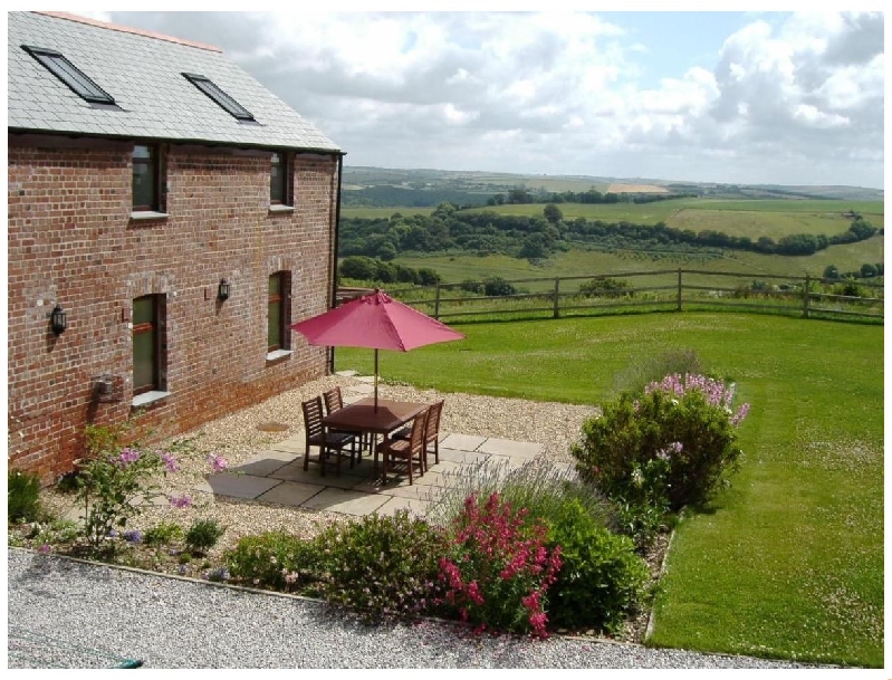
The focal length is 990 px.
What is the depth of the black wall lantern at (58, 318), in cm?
1129.7
